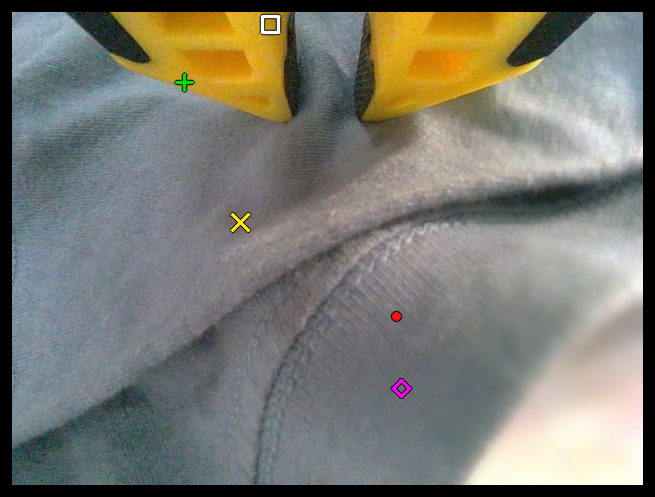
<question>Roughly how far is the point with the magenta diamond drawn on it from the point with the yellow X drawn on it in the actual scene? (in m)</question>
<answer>0.049 m or so.</answer>
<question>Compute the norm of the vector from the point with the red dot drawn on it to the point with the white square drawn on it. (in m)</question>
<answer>About 0.053 m apart.</answer>
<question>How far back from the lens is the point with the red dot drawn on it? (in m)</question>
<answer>Roughly 0.070 m from the viewpoint.</answer>
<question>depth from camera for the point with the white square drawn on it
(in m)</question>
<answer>About 0.060 m.</answer>
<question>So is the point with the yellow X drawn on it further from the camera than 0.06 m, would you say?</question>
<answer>Yes.</answer>
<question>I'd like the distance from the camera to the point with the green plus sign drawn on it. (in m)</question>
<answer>About 0.070 m from the camera.</answer>
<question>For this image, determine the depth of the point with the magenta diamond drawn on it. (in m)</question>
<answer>Roughly 0.066 m from the viewpoint.</answer>
